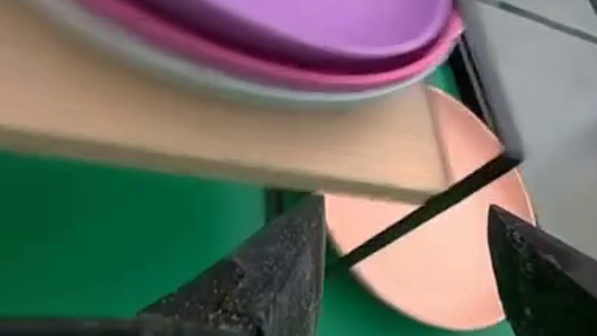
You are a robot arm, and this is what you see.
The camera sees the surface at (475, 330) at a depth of 34.5 cm.
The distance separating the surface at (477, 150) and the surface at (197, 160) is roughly 33.5 cm.
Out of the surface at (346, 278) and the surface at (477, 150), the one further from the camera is the surface at (477, 150).
